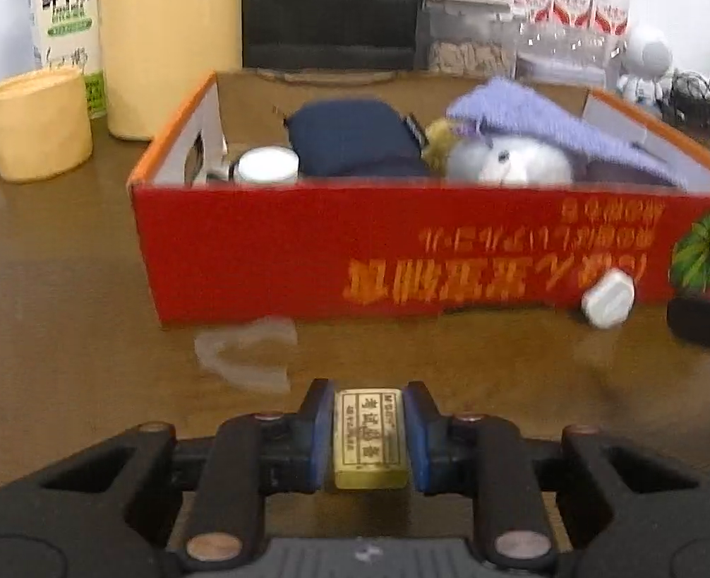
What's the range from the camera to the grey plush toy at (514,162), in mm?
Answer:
The grey plush toy at (514,162) sits about 257 millimetres away.
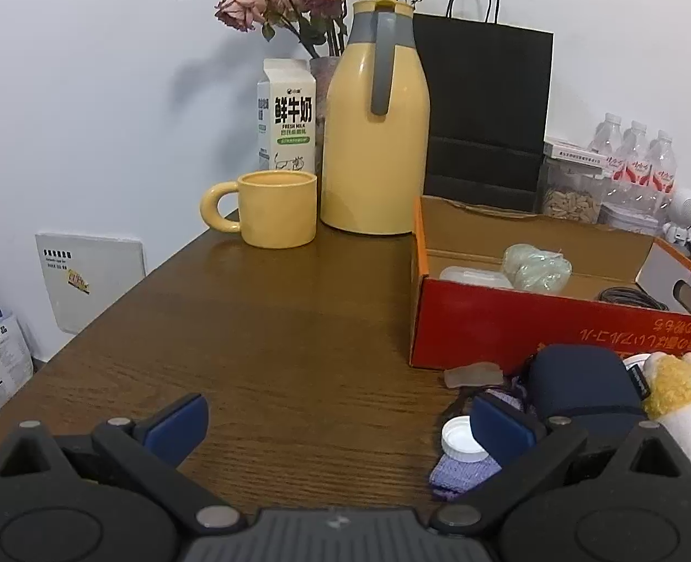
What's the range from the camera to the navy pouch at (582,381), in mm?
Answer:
The navy pouch at (582,381) sits about 207 millimetres away.
